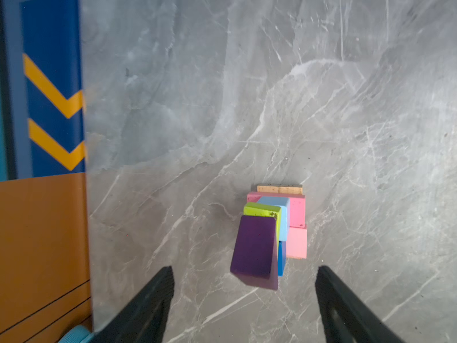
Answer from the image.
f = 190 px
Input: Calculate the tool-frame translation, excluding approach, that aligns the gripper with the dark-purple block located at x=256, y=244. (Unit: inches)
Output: Move the gripper 0.4 in to the right and 1.0 in down.
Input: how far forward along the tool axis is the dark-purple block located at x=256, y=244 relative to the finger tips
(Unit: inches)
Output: Still 1.7 in.
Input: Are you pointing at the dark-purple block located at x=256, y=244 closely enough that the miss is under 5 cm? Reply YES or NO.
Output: YES
